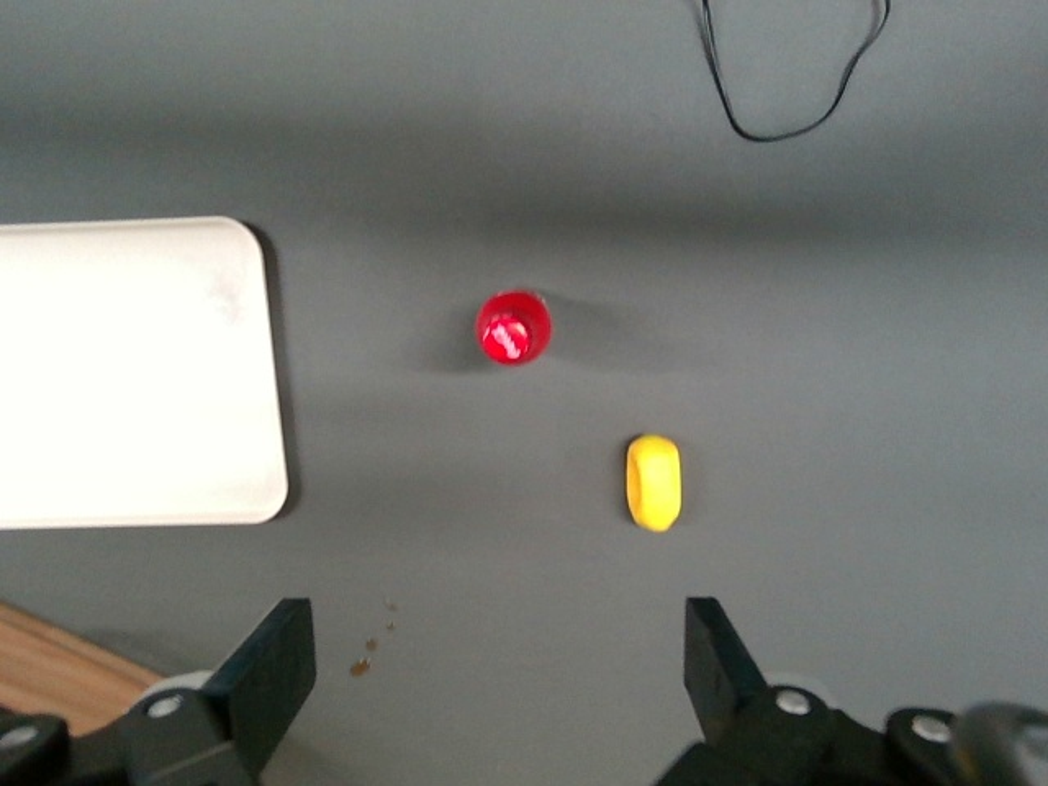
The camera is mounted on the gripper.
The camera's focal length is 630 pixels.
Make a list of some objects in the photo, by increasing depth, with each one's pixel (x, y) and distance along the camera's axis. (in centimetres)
- red plastic cup: [513, 328]; 35.4 cm
- yellow oval block: [652, 465]; 51.3 cm
- white rectangular tray: [138, 382]; 54.9 cm

